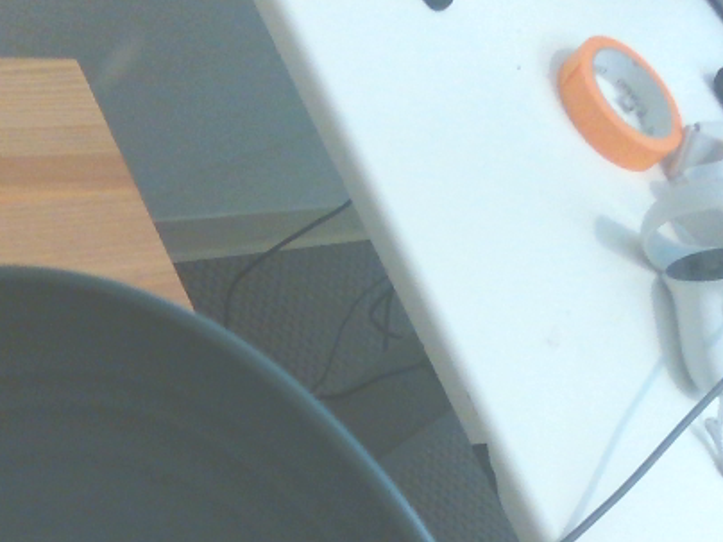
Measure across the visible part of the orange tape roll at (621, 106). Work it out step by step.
Physical size ≈ 10.0 cm
Edge pixels: (575, 53), (662, 154)
Size in pixels = √((662 − 575)² + (154 − 53)²) = 133 px
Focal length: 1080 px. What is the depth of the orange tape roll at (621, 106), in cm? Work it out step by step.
Distance = focal length × physical size ÷ size in pixels = 1080 × 10.0 ÷ 133 = 81.2 cm
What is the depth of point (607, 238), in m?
0.769
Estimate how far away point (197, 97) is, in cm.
127.3
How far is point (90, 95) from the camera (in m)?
0.575
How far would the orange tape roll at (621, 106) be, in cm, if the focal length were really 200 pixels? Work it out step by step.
Distance = focal length × physical size ÷ size in pixels = 200 × 10.0 ÷ 133 = 15.0 cm
